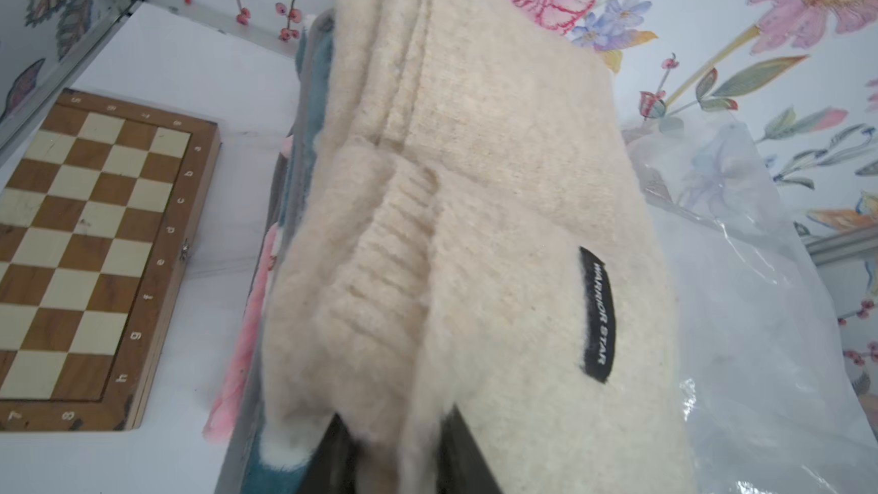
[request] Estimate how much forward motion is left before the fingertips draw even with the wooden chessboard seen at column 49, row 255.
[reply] About 5.6 inches.
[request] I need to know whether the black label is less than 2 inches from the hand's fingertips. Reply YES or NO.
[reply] NO.
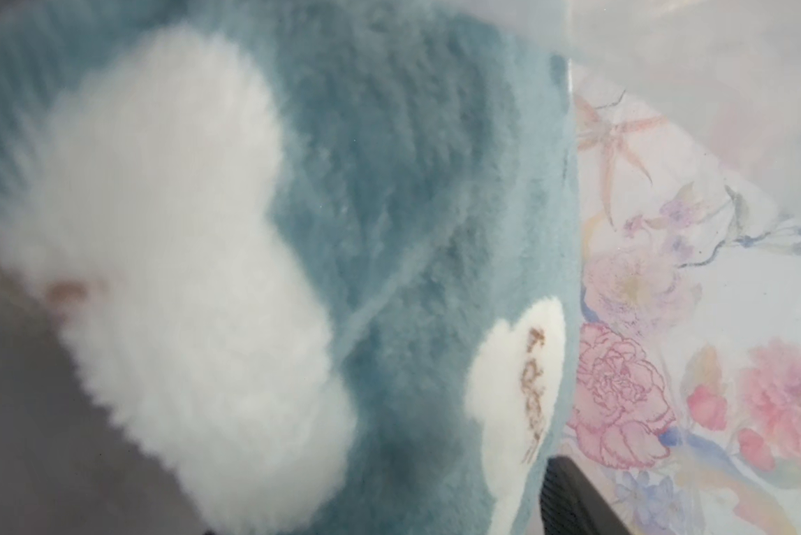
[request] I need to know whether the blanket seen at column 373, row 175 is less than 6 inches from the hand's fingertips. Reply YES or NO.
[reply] YES.
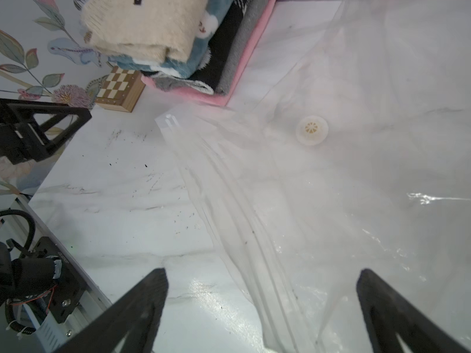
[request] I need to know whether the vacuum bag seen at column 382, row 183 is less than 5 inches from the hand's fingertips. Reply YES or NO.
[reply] NO.
